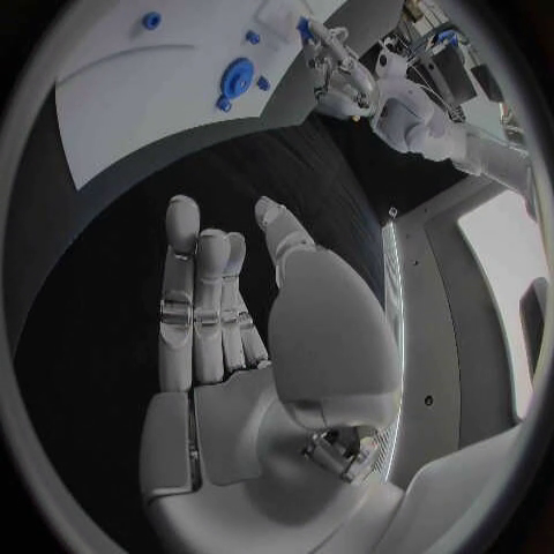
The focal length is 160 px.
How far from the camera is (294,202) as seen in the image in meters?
1.090

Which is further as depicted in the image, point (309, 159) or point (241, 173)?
point (309, 159)

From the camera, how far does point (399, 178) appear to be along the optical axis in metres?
1.909

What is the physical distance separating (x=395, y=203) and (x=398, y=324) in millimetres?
1890

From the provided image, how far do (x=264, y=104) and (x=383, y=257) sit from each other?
2.434 metres

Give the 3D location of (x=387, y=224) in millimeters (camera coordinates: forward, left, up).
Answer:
(2345, -2122, 777)

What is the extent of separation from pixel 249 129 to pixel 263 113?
5.3 centimetres

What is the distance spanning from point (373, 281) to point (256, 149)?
160.8cm

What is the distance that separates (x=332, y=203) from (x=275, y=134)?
30.46 inches

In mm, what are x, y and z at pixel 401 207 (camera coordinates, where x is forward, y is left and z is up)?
(2154, -2358, 1024)

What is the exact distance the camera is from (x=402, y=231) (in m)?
2.037

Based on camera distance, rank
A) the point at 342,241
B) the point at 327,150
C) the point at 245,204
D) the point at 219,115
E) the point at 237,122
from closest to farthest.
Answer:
1. the point at 219,115
2. the point at 237,122
3. the point at 245,204
4. the point at 342,241
5. the point at 327,150

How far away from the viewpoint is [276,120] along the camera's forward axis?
422 millimetres

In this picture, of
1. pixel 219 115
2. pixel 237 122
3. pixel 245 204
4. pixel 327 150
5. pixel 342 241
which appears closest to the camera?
pixel 219 115

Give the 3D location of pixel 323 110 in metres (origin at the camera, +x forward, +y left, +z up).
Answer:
(0.956, -0.422, 1.100)

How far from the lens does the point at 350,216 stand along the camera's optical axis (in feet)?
5.225

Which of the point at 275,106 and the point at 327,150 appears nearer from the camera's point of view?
the point at 275,106

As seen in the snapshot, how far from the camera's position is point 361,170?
2.148m

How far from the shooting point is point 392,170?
191.5 centimetres

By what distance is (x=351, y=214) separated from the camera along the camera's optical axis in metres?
1.627

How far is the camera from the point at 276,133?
47.57 inches

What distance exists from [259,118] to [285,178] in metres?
0.823

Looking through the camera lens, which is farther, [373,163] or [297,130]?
[373,163]
